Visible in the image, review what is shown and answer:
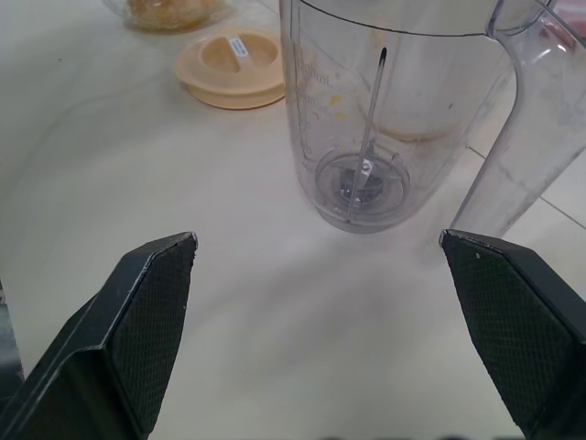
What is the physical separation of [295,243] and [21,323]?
0.19 meters

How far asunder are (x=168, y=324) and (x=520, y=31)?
13.0 centimetres

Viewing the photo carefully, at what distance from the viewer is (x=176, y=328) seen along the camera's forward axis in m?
0.08

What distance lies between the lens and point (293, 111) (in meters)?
0.21

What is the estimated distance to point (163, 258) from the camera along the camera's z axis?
0.08 m

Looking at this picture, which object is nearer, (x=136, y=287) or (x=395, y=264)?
(x=136, y=287)

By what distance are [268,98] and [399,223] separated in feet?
0.57

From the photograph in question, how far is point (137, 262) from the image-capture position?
0.07m

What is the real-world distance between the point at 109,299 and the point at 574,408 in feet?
0.26

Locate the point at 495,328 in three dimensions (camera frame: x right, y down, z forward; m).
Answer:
(0.045, 0.023, 0.076)

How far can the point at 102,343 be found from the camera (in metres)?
0.06

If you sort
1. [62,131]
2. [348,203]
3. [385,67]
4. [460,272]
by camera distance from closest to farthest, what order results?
1. [460,272]
2. [385,67]
3. [348,203]
4. [62,131]

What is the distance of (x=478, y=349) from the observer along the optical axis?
8.4 cm

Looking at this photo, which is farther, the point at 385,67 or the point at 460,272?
the point at 385,67

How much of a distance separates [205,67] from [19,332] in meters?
0.27

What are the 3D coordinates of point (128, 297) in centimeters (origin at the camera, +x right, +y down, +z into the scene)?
(-2.8, 1.4, 6.4)

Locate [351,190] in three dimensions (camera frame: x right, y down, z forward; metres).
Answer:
(0.039, -0.018, 0.221)

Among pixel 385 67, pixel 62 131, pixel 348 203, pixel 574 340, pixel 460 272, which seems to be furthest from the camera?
pixel 62 131

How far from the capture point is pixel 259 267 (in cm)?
24.5

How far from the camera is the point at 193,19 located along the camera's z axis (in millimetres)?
430

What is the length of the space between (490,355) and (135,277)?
0.252 feet

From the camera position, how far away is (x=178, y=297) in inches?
3.34

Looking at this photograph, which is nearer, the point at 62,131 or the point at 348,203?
the point at 348,203
